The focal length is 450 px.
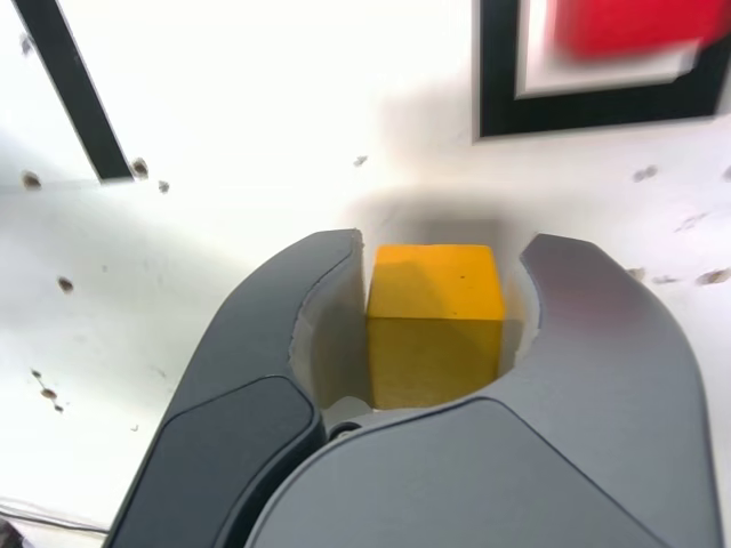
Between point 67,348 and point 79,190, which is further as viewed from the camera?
point 67,348

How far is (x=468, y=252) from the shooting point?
0.150m

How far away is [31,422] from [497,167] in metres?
0.401

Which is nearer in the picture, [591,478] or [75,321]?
[591,478]

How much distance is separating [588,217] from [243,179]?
0.166 m

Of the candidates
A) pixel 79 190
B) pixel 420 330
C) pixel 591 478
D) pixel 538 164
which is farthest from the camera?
pixel 79 190

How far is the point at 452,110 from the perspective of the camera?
190mm

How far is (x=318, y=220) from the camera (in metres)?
0.226

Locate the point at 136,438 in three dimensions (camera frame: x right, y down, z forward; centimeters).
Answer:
(-17.9, 13.1, 35.2)

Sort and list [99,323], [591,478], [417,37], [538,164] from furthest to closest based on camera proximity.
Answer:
[99,323] > [538,164] > [417,37] > [591,478]

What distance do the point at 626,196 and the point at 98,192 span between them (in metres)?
0.260

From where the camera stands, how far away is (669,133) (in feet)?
0.605

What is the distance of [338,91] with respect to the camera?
0.191 metres

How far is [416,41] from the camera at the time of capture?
17.7 cm

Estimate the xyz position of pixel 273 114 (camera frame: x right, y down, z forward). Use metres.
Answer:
(-0.040, -0.072, 0.200)

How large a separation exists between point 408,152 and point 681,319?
170 mm

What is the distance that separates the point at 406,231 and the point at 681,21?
0.130m

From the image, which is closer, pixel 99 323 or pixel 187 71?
pixel 187 71

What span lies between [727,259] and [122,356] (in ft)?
1.162

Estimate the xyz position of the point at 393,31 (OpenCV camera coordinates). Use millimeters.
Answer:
(12, -97, 176)

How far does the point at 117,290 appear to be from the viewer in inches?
10.55

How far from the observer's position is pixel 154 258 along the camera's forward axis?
25.1 centimetres

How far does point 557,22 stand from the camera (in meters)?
0.166
